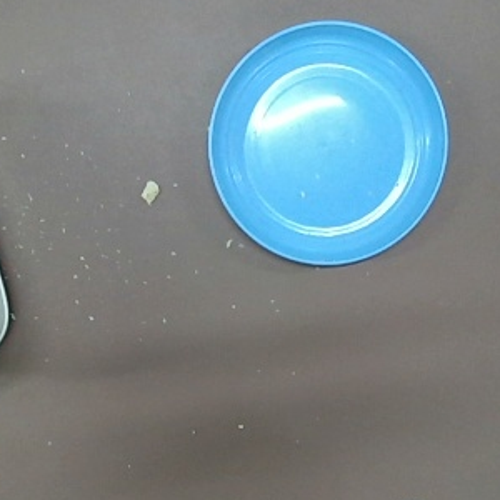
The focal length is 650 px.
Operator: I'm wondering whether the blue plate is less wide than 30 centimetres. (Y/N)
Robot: Y
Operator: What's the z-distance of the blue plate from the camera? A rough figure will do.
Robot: 54 centimetres
